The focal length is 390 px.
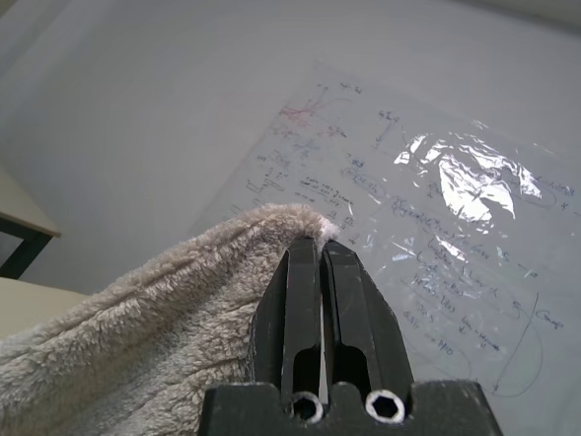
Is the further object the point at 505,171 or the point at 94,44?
the point at 94,44

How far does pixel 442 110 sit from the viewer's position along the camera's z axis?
121.3cm

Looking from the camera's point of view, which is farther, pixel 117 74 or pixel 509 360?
pixel 117 74

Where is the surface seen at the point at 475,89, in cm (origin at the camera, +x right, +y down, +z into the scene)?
(57.2, -39.7, 121.1)

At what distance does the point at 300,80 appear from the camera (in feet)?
4.432

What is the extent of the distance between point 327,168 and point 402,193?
0.244 meters

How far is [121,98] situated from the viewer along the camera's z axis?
1.479 metres

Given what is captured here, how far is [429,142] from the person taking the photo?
1.193m

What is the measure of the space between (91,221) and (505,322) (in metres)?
1.375

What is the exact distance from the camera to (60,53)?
160.0 cm

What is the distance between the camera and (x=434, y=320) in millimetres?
1052

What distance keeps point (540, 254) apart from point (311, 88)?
854 millimetres

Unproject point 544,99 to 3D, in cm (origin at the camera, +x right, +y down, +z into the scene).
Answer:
(74.8, -35.0, 115.8)

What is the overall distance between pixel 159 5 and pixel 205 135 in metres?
0.657

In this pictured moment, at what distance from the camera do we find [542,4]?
1191 millimetres

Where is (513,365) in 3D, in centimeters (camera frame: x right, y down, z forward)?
(56.0, 37.1, 98.4)

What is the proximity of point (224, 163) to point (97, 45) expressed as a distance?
2.674 feet

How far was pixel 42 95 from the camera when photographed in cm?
155.6

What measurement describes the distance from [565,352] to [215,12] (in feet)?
5.215

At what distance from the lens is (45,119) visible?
152.1 centimetres
